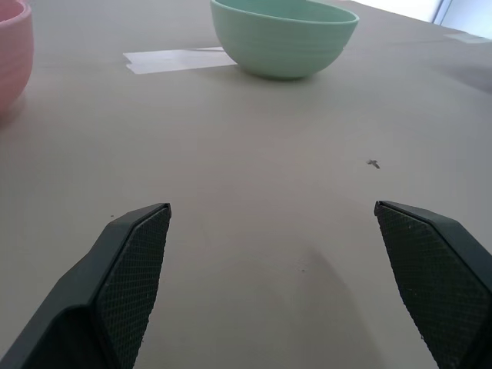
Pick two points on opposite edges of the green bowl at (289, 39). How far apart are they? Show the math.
Physical span ≈ 11.9 cm
Endpoints: (219, 39), (348, 39)
Span in pixels = 348 − 219 = 129 px
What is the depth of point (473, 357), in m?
0.06
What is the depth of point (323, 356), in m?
0.10
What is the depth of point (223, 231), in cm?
14.0
